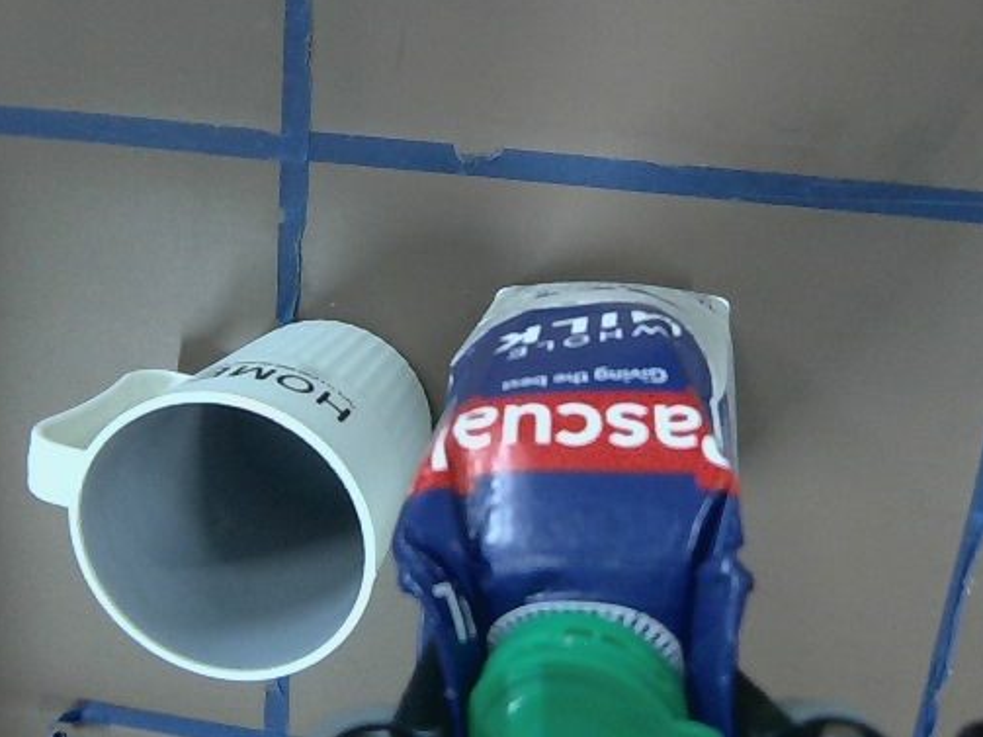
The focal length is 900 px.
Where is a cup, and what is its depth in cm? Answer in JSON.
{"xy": [231, 493], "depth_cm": 31.5}
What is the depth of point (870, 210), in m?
0.286
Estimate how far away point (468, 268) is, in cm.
30.7
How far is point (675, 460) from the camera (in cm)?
13.0
